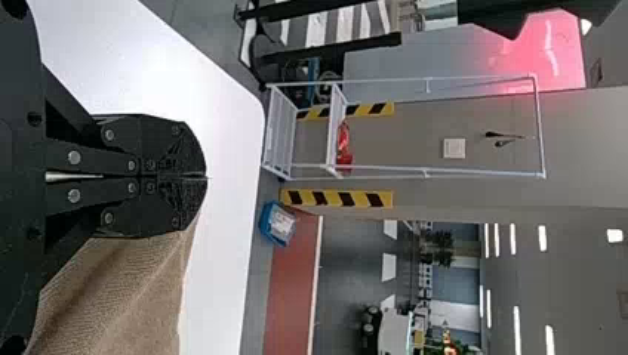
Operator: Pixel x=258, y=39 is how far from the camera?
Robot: Estimated at 2000 millimetres.
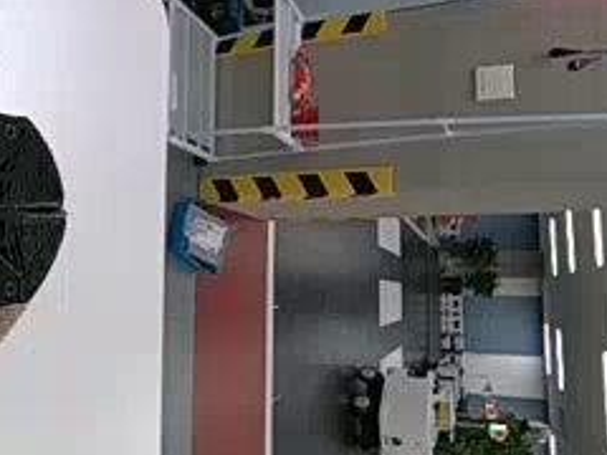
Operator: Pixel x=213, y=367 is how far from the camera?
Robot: Estimated at 2386 millimetres.
